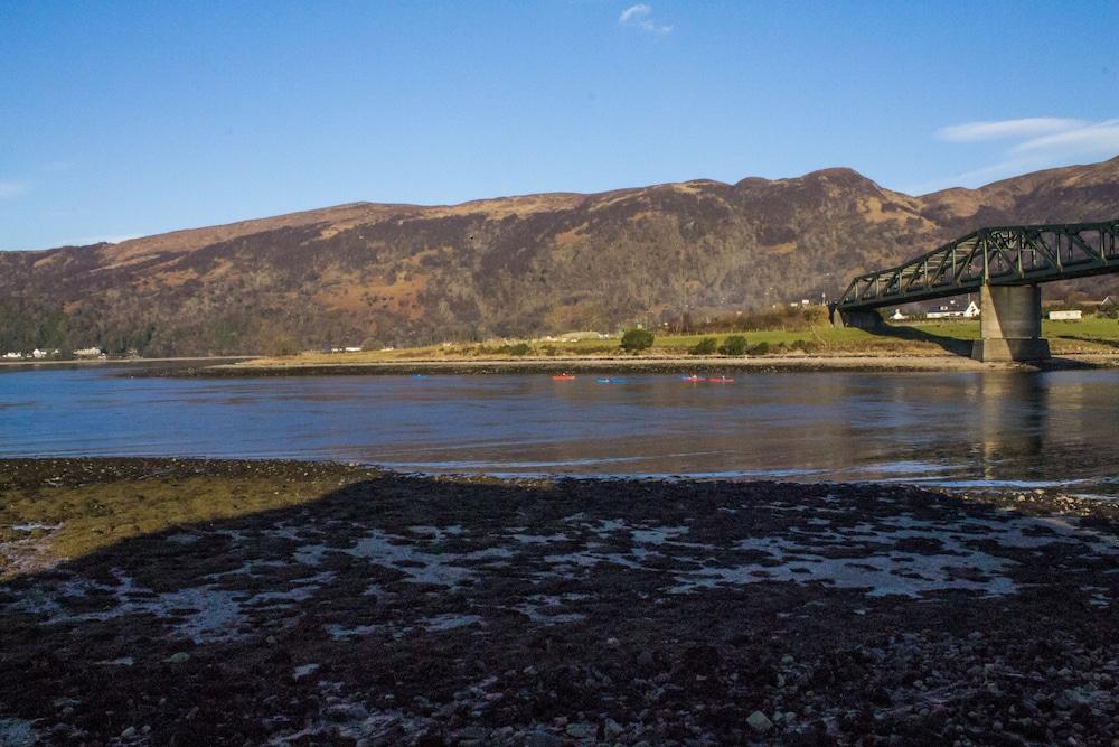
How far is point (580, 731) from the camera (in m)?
9.03
